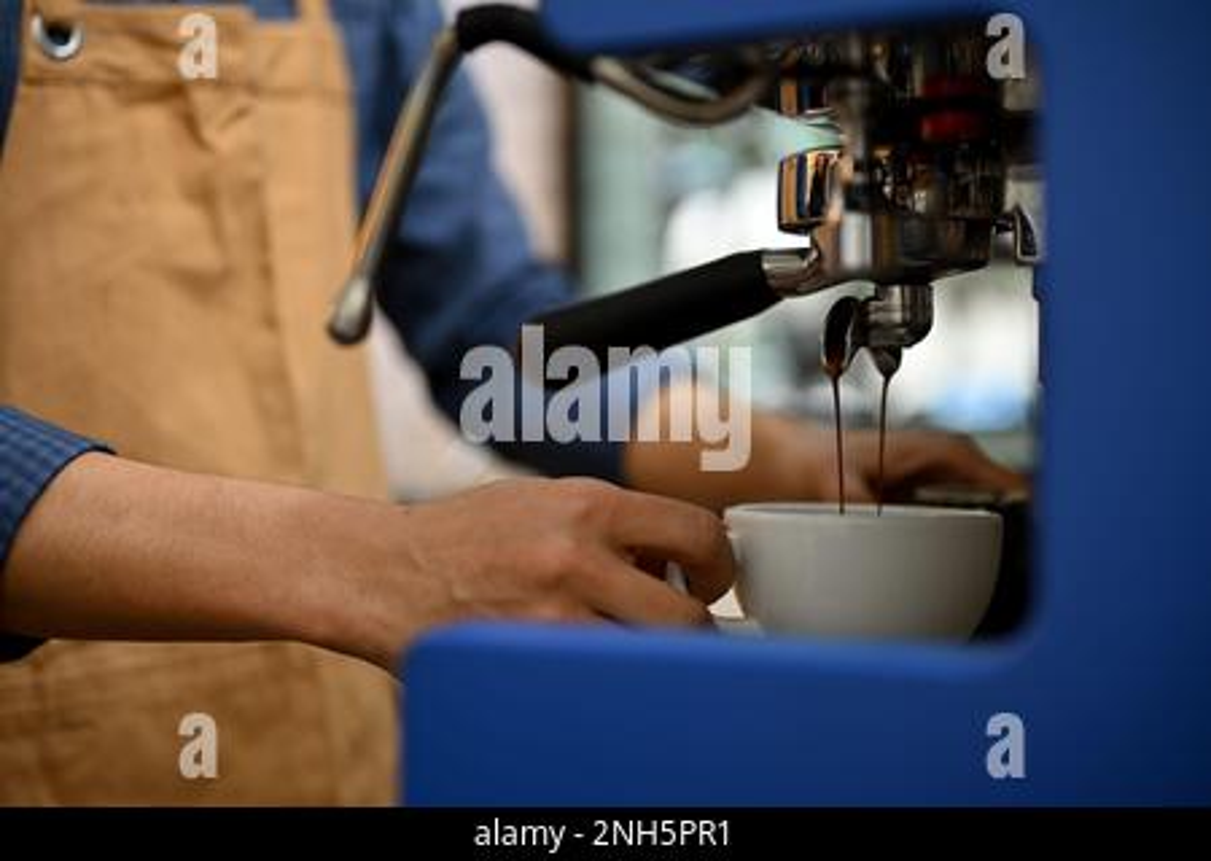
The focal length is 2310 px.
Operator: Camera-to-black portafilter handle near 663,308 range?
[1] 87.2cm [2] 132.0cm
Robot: [1]
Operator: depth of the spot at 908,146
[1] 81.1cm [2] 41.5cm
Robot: [1]
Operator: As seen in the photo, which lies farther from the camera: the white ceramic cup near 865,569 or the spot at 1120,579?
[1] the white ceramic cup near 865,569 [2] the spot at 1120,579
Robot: [1]
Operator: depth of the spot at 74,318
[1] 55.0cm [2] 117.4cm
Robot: [2]
